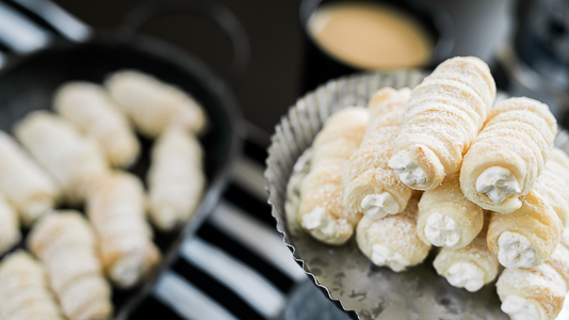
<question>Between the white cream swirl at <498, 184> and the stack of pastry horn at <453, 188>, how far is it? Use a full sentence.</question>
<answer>The estimated distance from the white cream swirl at <498, 184> to the stack of pastry horn at <453, 188> is 3.6 centimeters.</answer>
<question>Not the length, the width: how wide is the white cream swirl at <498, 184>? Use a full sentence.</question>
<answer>To fit around the white cream swirl at <498, 184>, the fingers should spread 2.2 centimeters.</answer>
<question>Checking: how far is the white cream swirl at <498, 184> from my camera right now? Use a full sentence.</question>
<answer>The distance between the lens and the white cream swirl at <498, 184> is 37.7 centimeters.</answer>
